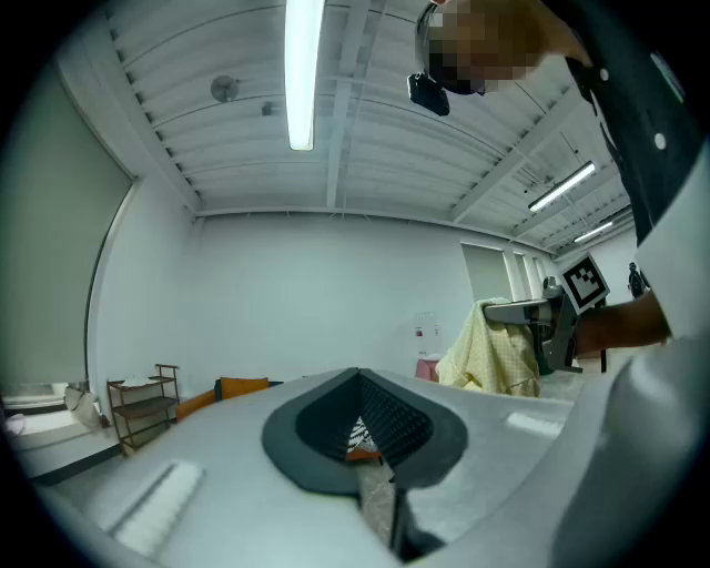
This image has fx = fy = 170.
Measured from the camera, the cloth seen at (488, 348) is 21.4 cm away.
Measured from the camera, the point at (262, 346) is 155.6 cm away.
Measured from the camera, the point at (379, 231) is 215.5 cm away.
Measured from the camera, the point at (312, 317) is 173.4 cm away.
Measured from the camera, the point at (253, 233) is 183.6 cm away.
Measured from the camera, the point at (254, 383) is 129.7 cm away.
